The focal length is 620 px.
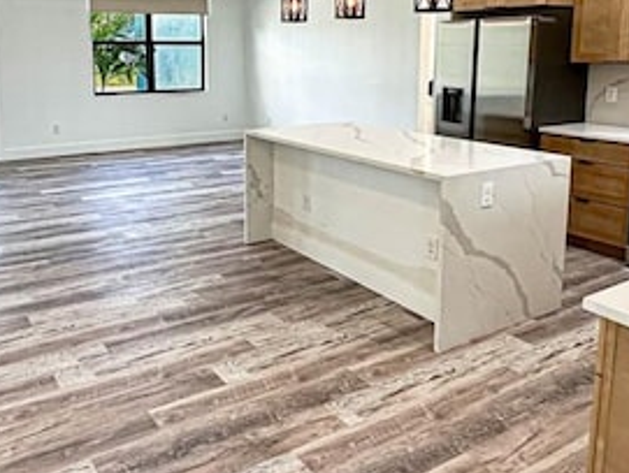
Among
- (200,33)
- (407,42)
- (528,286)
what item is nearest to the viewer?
(528,286)

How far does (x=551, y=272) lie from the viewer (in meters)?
3.65

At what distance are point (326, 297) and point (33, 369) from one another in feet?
5.48

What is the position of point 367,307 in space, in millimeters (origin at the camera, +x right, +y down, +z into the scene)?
(289, 372, 3718)

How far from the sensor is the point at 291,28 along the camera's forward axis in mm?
8098

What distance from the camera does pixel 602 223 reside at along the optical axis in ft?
14.9

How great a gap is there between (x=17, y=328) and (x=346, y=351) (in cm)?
176

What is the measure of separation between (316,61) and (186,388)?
5797mm

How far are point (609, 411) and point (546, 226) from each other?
2.00m

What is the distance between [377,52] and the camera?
6.91 meters

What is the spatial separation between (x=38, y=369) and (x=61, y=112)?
5765 millimetres

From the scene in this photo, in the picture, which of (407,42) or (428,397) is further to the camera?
(407,42)

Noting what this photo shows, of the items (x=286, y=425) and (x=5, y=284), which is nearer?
(x=286, y=425)

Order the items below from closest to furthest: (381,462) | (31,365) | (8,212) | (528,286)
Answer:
(381,462) → (31,365) → (528,286) → (8,212)

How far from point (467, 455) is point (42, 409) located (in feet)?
5.64

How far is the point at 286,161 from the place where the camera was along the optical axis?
4.56 m

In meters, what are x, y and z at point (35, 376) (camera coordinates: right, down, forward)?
(-1.30, 0.62, 2.89)

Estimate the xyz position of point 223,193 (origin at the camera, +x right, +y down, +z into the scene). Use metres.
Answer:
(-0.94, -0.47, 6.18)

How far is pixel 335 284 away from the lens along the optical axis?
159 inches

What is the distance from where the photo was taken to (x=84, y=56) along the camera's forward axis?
7.75 metres

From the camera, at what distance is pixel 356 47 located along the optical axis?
7.16 m

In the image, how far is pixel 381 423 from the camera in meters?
2.67

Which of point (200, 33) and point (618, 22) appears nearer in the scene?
point (618, 22)
